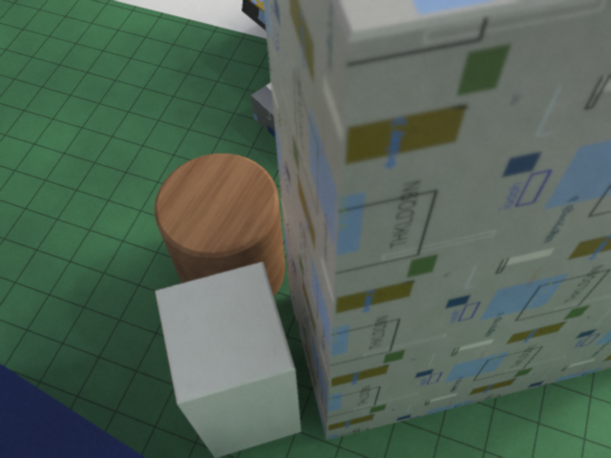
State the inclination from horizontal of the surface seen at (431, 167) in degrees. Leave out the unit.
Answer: 90
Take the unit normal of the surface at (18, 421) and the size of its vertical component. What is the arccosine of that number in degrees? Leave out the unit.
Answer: 0
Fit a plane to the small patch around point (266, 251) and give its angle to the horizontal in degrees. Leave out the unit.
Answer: 90
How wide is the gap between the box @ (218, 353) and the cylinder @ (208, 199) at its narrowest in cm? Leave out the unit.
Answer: 2
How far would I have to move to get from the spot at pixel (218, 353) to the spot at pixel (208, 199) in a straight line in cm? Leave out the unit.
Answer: 8
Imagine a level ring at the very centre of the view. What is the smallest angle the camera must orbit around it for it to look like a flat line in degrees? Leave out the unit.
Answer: 59
